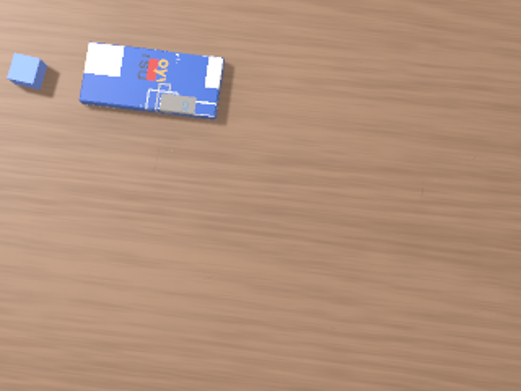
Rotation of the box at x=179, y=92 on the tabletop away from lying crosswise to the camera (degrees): 8
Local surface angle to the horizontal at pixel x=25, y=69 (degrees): 0
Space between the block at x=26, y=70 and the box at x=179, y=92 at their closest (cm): 3.4
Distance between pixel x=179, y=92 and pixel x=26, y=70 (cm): 12.3
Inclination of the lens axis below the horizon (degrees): 82
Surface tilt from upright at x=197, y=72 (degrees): 90
